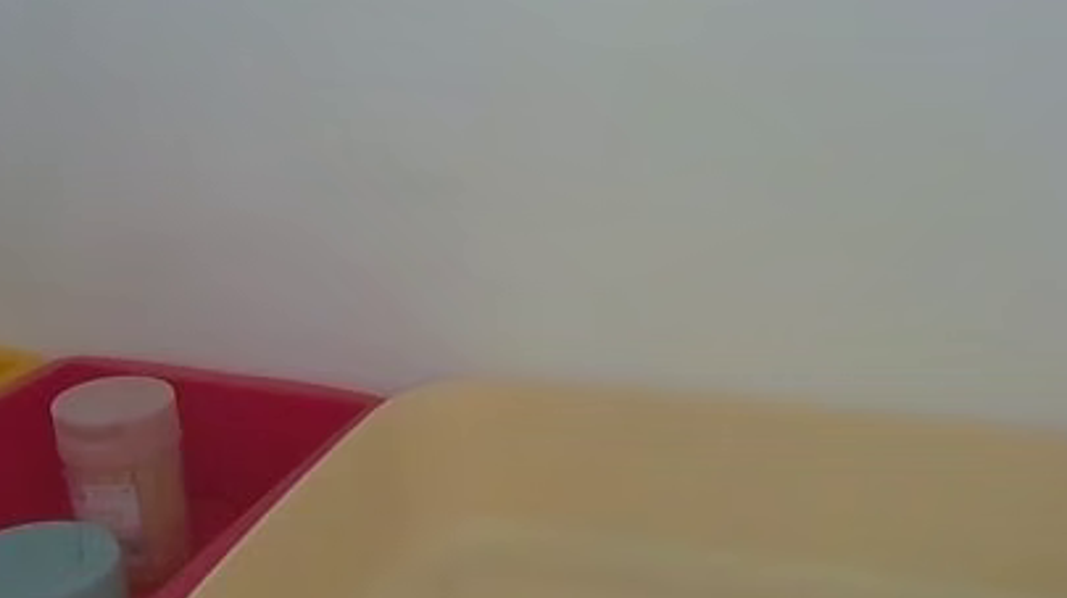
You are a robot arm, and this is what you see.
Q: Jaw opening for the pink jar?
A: Approx. 4 cm.
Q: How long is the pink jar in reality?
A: Approx. 9 cm.
